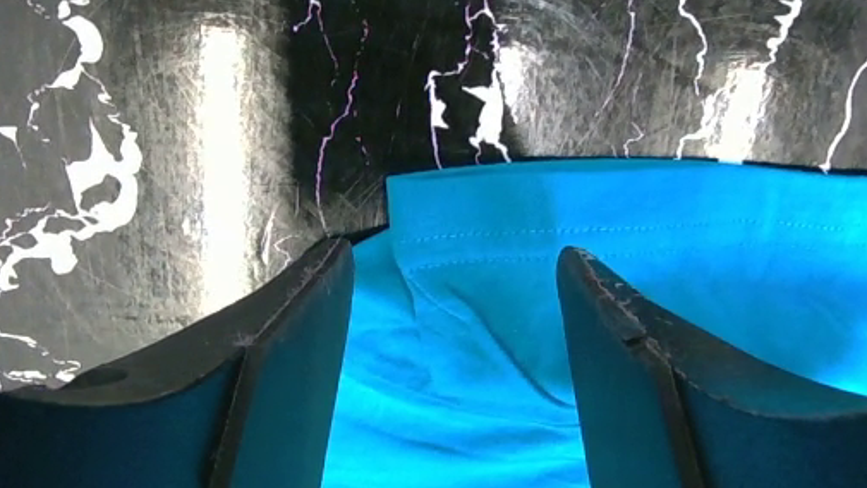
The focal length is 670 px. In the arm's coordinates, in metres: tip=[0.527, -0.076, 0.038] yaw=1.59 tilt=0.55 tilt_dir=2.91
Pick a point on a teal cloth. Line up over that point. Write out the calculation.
Teal cloth: pixel (845, 279)
Going straight down, the gripper lands at: (444, 229)
Offset right in the image ≈ 0.115 m
Offset up in the image ≈ -0.020 m
Image right, in the arm's axes = (cos(yaw), sin(yaw)) = (cos(1.59), sin(1.59)) = (-0.019, 1.000)
Image up, in the arm's axes = (-sin(yaw), cos(yaw)) = (-1.000, -0.019)
Move = offset right × image right + offset up × image up = 0.115 × (-0.019, 1.000) + (-0.020) × (-1.000, -0.019) = (0.018, 0.115) m
Target = tip + move = (0.527, -0.076) + (0.018, 0.115) = (0.545, 0.039) m
Length of the move = √(0.018² + 0.115²) = 0.116 m
Already lined up (within 0.02 m)? 0.116 ≥ 0.02, so no
